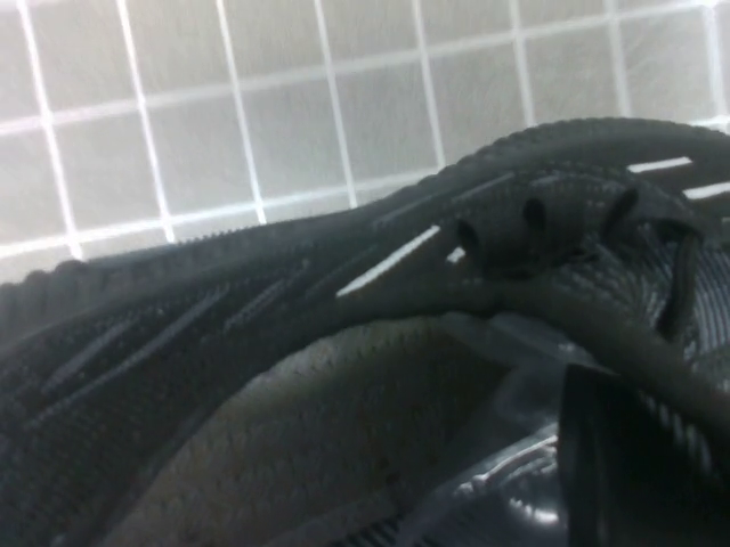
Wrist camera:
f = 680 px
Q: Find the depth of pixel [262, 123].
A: 29.4 cm.
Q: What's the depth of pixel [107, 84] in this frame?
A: 29.2 cm.
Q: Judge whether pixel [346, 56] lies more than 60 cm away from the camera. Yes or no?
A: No.
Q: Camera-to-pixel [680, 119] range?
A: 29.6 cm.
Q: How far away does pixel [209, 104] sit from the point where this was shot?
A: 29.3 cm.
